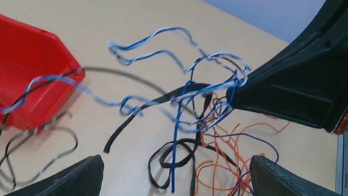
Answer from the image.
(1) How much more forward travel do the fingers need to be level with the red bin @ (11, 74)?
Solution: 23 cm
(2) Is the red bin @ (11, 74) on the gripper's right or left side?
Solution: left
